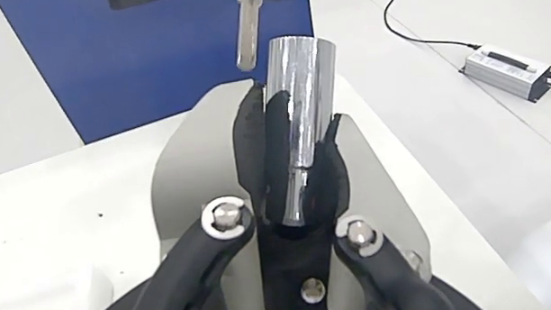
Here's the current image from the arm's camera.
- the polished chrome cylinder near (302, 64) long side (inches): 1.9
